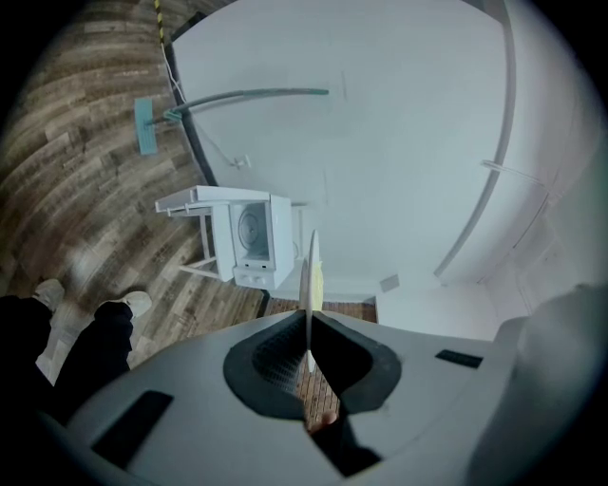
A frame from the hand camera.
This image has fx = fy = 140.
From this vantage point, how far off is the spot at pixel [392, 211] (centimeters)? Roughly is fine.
92 cm.
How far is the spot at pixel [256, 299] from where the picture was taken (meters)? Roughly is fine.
1.69 m.
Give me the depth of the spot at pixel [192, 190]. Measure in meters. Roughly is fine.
0.27 m.
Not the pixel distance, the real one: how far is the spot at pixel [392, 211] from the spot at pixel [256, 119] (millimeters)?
1047 mm.
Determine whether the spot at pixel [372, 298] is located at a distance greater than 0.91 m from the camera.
Yes.
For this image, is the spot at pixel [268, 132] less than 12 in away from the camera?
No.
